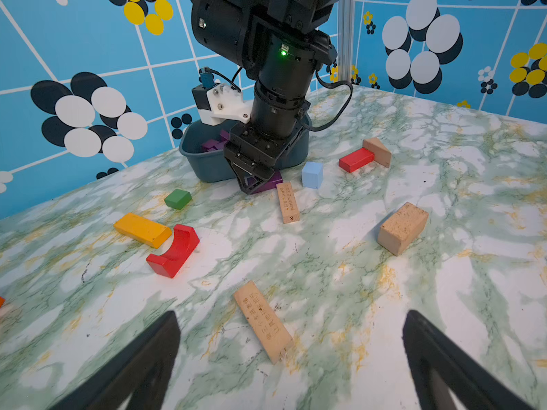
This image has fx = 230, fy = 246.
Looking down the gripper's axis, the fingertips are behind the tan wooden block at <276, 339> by 6.9cm.
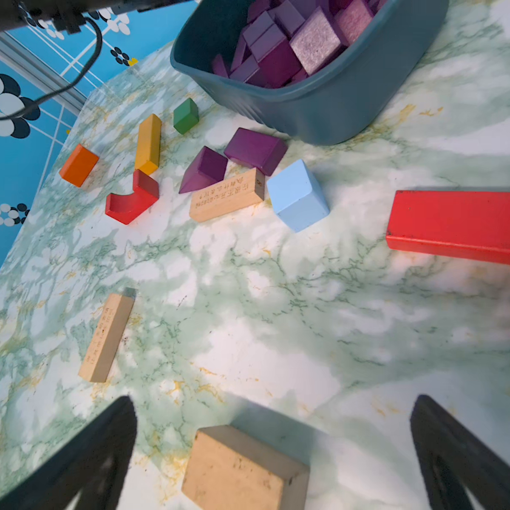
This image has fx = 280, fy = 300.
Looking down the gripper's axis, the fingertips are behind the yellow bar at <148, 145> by 30.9cm.
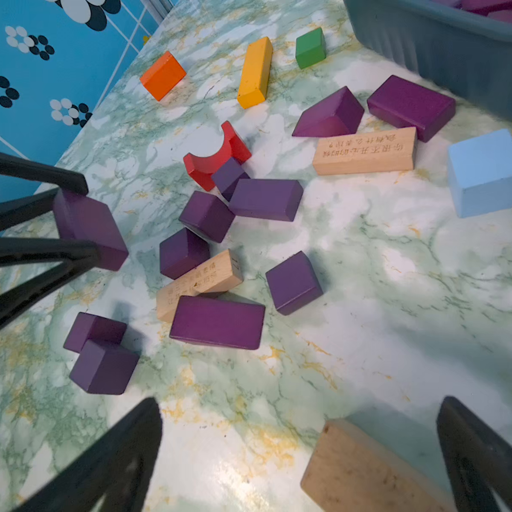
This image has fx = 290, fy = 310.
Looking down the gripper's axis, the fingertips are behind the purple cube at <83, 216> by 10.2cm.
